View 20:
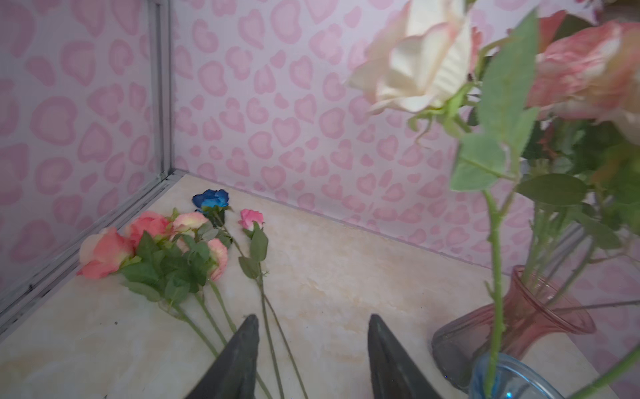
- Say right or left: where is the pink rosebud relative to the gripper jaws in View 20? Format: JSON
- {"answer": "left"}
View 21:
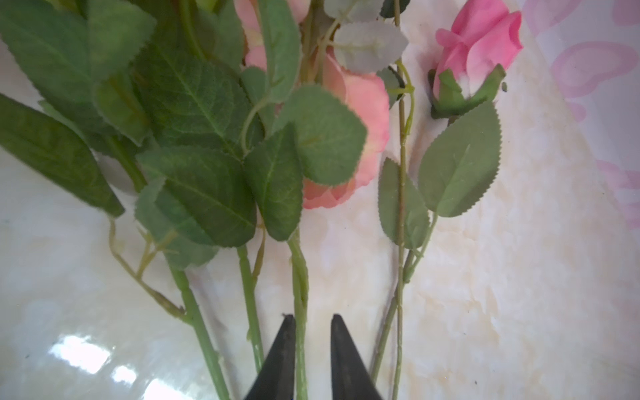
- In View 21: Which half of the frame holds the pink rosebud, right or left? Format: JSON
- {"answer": "right"}
